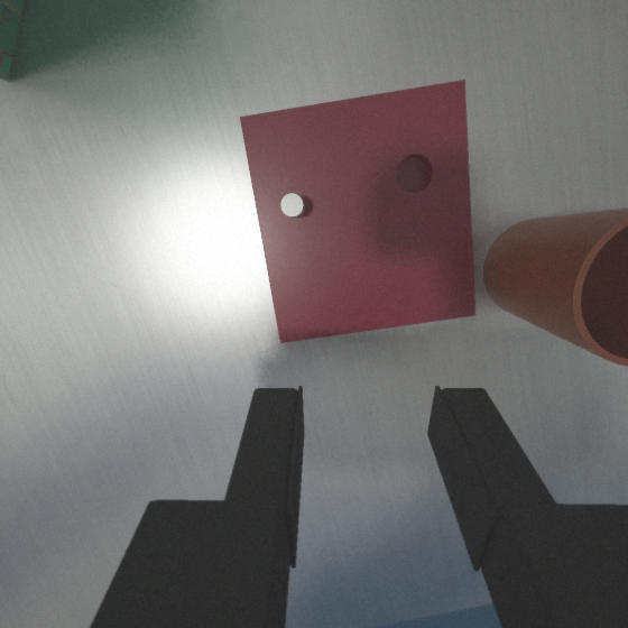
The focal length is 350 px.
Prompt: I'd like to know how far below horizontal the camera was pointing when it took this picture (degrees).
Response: 77

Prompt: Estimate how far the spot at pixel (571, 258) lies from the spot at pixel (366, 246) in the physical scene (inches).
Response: 2

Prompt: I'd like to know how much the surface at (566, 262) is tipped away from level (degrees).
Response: 88

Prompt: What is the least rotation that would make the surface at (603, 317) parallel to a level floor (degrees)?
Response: 88

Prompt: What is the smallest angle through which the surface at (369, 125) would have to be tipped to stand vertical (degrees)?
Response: 90

